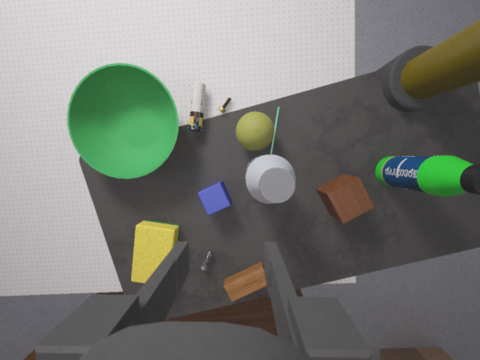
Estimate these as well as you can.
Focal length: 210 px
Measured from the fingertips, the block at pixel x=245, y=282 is twenty-four centimetres away.
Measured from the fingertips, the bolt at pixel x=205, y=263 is twenty-four centimetres away.
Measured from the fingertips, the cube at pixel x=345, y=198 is twenty-three centimetres away.
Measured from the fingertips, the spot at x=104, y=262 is thirty-five centimetres away.
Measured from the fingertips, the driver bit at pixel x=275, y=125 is twenty-five centimetres away.
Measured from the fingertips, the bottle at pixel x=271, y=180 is eight centimetres away.
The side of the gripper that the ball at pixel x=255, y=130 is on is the right.
